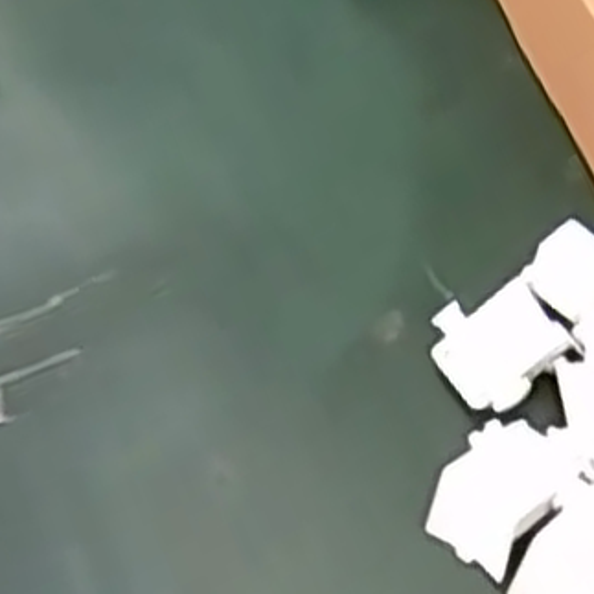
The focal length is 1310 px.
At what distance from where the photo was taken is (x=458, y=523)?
0.973ft

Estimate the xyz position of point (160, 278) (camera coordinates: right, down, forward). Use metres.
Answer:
(-0.036, -0.005, 0.350)

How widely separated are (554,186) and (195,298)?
0.336 ft

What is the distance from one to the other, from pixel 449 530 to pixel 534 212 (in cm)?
9.4

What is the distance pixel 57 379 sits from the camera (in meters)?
0.331

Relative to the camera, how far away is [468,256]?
339 millimetres

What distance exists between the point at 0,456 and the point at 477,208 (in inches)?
5.41

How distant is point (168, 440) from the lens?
322 millimetres

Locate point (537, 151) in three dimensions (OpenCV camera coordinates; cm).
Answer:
(6.8, -4.1, 36.4)

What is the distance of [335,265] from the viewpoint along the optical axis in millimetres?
344

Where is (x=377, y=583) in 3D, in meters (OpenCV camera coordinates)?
(0.018, 0.064, 0.297)

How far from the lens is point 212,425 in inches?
12.79

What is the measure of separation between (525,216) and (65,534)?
0.141m

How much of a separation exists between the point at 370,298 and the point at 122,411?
2.68 inches

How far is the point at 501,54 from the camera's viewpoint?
1.289 ft

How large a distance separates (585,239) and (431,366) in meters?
0.052

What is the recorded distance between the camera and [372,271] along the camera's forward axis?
13.41 inches

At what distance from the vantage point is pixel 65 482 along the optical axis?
31.5 centimetres
